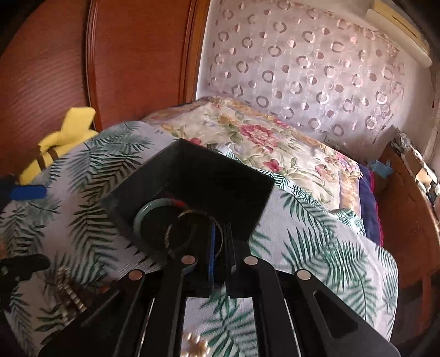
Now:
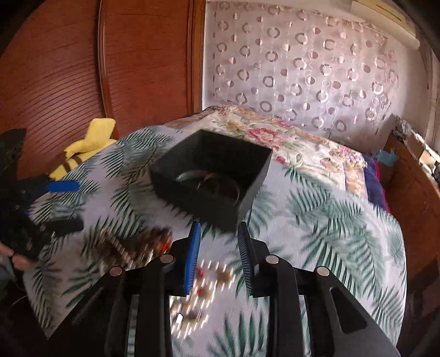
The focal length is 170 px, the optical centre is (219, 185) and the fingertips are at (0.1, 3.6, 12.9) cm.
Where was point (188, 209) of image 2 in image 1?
[154, 259]
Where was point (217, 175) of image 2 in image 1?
[195, 210]
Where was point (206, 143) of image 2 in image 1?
[186, 158]
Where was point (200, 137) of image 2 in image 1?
[179, 150]
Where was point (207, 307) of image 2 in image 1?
out of view
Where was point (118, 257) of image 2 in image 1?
[78, 311]
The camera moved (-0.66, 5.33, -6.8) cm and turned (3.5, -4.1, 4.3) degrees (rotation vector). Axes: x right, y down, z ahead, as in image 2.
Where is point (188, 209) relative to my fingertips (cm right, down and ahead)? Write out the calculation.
Match in image 1: (154, 259)
Lens distortion: too large to triangulate
Depth ~ 20.7 cm
Right of the camera = (x - centre x) * depth / focal length = (188 - 219) * 20.7 / 170 = -3.8 cm
Down from the camera = (y - centre y) * depth / focal length = (209 - 185) * 20.7 / 170 = 2.9 cm
From the fingertips = (right, down, depth) - fingertips = (-3.8, 2.9, 20.7) - (0.1, 3.6, 12.9) = (-3.9, -0.7, 7.8) cm
Would closing now pinch that exact spot? no
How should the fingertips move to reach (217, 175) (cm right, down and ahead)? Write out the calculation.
Match in image 1: (195, 210)
Lens distortion: small
With the camera's turn undone = (195, 210) rotated by (-3.5, 4.1, -4.3) degrees = (209, 222)
Parallax in y = 222 - 175 = 47 px
Pixels from centre = 222 - 185 = 37 px
Depth = (focal length * move down - pixels from centre * move ahead) / parallax = (170 * 5.33 - 37 * (-6.8)) / 47 = (906.1 - (-251.6)) / 47 = 1157.7 / 47 = 24.6 cm
Right of the camera = (x - centre x) * depth / focal length = (217 - 219) * 24.6 / 170 = -0.3 cm
Down from the camera = (y - centre y) * depth / focal length = (175 - 185) * 24.6 / 170 = -1.4 cm
From the fingertips = (right, down, depth) - fingertips = (-0.3, -1.4, 24.6) - (0.1, 3.6, 12.9) = (-0.4, -5.0, 11.7) cm
Would closing now pinch that exact spot? no
